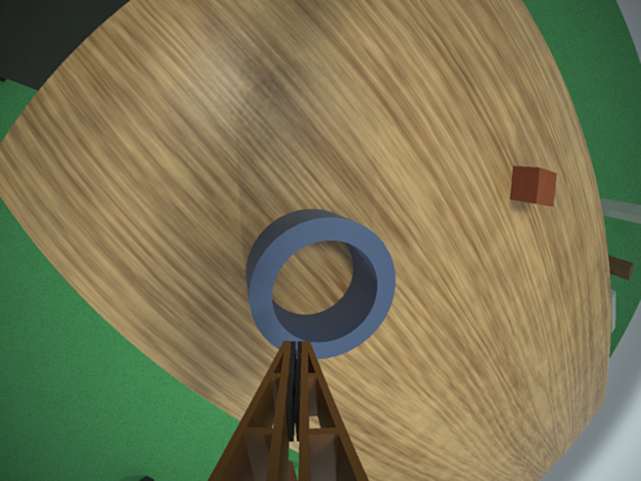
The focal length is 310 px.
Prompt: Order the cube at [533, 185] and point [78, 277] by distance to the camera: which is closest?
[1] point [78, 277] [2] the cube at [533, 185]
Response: 1

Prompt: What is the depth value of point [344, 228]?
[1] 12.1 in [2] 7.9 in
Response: 2

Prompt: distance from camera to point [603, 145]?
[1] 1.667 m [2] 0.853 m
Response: 1

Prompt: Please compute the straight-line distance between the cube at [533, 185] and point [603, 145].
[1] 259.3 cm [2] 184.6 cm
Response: 1

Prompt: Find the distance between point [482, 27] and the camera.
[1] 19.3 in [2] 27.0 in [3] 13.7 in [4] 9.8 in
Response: 4

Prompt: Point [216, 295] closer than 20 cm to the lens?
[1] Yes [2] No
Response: 2

